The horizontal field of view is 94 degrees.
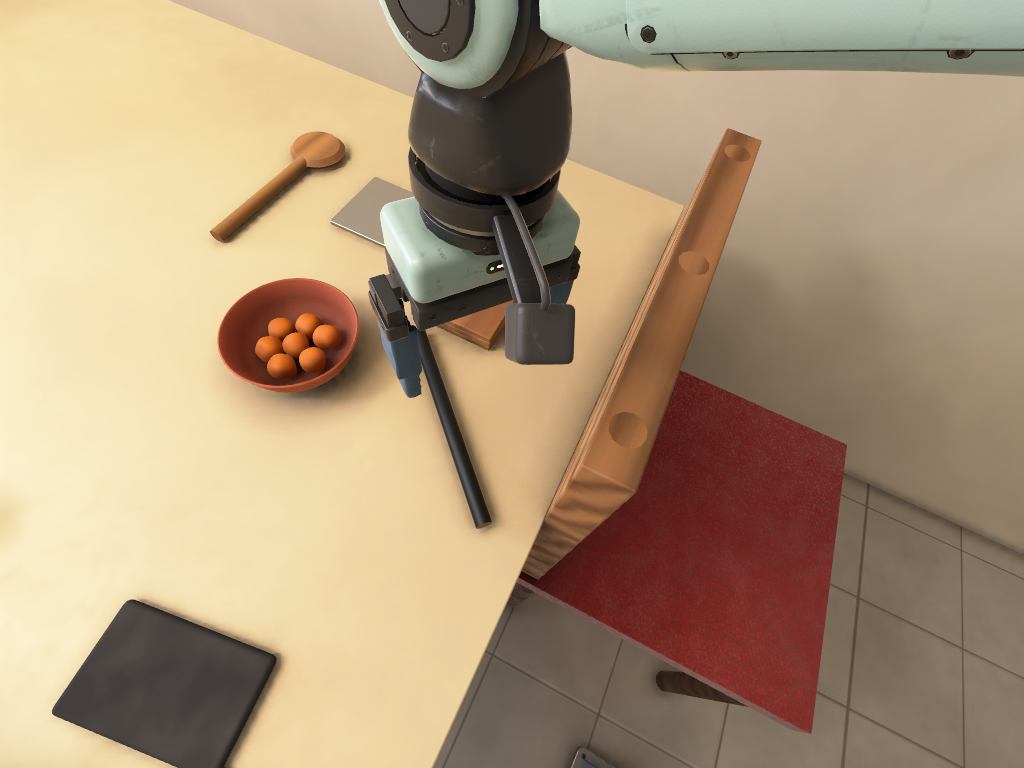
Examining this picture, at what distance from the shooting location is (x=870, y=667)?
1099 millimetres

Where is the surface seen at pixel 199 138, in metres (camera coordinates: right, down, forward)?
(-0.424, -0.333, 0.652)

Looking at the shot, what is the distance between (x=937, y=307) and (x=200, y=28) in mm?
1346

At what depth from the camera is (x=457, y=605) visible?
40.5cm

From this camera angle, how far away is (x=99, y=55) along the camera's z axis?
2.357 feet

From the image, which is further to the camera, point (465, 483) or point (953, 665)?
point (953, 665)

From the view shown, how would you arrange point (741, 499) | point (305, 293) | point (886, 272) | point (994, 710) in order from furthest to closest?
point (994, 710), point (886, 272), point (741, 499), point (305, 293)

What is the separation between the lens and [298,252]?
1.880 ft

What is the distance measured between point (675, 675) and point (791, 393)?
2.314 ft

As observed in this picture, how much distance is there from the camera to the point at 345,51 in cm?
99.4

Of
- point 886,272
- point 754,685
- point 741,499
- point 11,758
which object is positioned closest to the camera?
point 11,758

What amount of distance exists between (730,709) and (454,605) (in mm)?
960

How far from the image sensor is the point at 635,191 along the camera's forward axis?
2.264 ft

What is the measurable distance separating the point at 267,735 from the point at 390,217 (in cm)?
37.7

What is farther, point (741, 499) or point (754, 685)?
point (741, 499)

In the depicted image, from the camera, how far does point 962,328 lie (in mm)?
873

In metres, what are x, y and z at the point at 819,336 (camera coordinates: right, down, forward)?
(0.654, -0.101, 1.022)

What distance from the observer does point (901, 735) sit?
3.409 ft

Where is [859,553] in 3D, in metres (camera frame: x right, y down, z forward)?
(0.888, 0.433, 1.227)

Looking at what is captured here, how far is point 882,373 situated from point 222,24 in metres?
1.408

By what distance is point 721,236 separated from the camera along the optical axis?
1.443ft

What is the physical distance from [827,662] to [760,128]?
1.140 meters

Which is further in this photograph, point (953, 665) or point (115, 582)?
point (953, 665)
